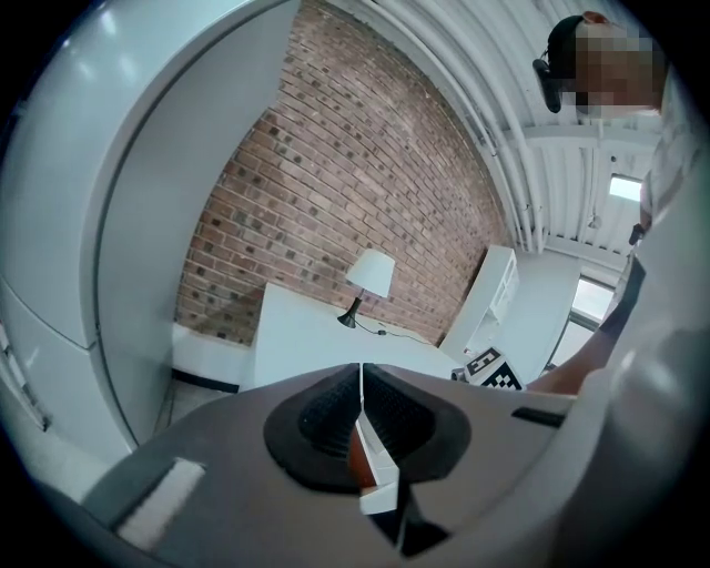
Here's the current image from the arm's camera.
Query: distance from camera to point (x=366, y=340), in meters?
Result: Somewhere near 0.728 m.
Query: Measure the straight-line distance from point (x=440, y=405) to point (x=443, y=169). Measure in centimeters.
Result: My estimate is 145.9 cm.
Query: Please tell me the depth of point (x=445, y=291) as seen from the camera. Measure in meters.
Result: About 1.476 m.
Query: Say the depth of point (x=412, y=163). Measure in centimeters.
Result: Roughly 91.2 cm.
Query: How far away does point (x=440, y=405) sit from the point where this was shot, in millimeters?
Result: Looks like 54 mm.
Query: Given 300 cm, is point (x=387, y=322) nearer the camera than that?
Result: yes
